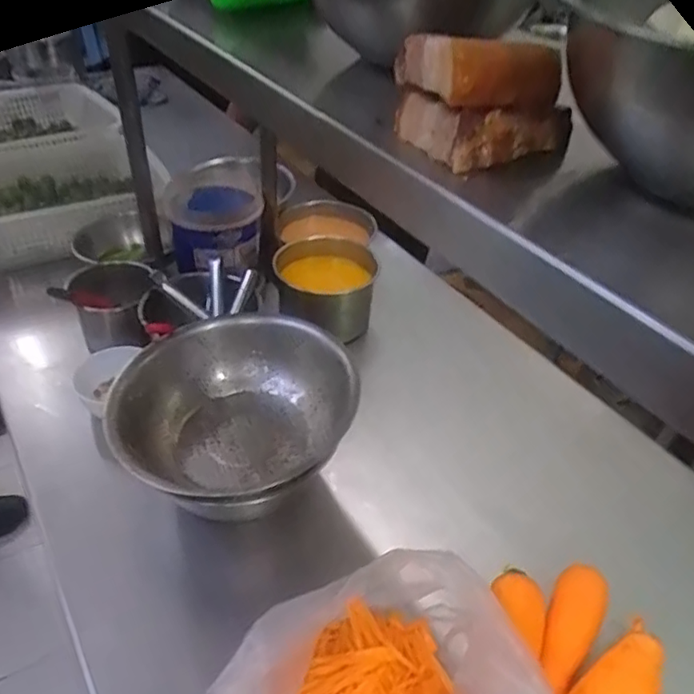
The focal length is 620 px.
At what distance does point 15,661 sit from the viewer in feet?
4.527

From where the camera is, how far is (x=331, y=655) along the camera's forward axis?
0.532 m

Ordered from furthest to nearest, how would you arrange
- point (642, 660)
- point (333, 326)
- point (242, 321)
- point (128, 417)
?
point (333, 326) > point (242, 321) > point (128, 417) > point (642, 660)

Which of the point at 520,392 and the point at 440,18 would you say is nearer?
the point at 440,18

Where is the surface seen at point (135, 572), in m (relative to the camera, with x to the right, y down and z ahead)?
(-0.318, 0.338, 0.926)

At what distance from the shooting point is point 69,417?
818 millimetres

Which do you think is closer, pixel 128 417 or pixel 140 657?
pixel 128 417

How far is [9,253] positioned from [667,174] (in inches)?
43.70

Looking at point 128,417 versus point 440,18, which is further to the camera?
point 128,417

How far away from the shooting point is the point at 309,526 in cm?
81.5

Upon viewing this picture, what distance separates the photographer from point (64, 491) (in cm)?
89.9

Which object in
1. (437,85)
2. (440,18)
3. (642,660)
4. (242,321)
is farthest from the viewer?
(242,321)

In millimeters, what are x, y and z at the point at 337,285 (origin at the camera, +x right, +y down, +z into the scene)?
(-16, -96, 970)

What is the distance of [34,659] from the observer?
1375 mm

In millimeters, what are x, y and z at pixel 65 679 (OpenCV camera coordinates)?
(-609, 719, 1334)

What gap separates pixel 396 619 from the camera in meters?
0.577

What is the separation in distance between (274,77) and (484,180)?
1.357 feet

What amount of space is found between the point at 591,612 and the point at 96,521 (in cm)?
68.7

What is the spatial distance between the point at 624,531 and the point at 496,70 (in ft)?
2.087

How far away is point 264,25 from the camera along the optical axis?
558 millimetres

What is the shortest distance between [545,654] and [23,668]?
1.286 metres

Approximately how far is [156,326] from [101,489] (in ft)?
1.005

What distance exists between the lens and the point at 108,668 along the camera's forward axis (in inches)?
37.07
